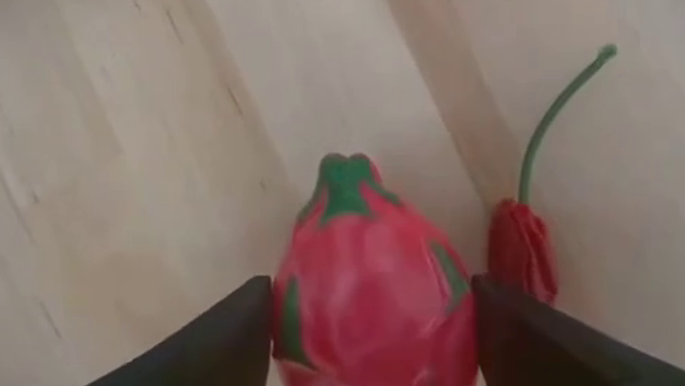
how far away is the green stem seen at x=527, y=171 from pixel x=42, y=35
Use m. Reply in plain English. I'd say 0.154 meters.
which one closer to camera, the green stem seen at x=527, y=171 or pixel x=28, y=2? Reply in plain English. the green stem seen at x=527, y=171
Pixel x=6, y=351: more than 0.38 meters from the lens or not? No.
Q: distance between pixel x=28, y=2 and pixel x=510, y=109 in m? Reply in plain English. Looks like 0.153 meters.
Tell me how far into the scene pixel x=510, y=109 sits, measured from the camera. Use m. Reply in plain English. Pixel x=510, y=109 sits about 0.120 meters away.
